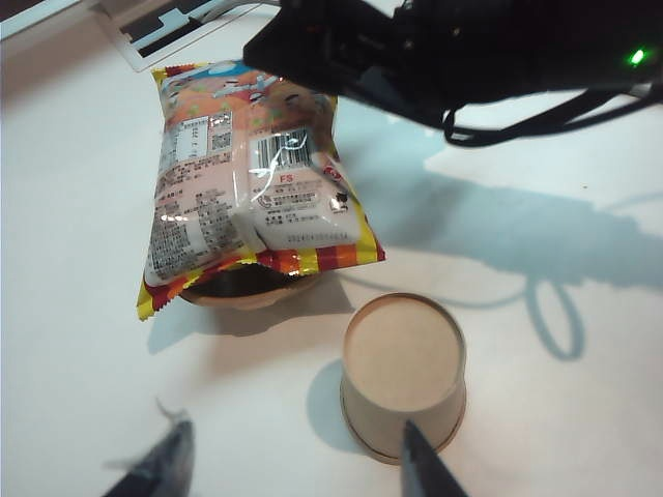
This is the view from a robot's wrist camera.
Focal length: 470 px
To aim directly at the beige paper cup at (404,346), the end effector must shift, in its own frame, down.
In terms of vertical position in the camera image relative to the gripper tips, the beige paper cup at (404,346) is further up.
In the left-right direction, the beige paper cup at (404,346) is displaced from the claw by 3.6 centimetres to the right.
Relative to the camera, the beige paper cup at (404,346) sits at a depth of 20.5 centimetres.
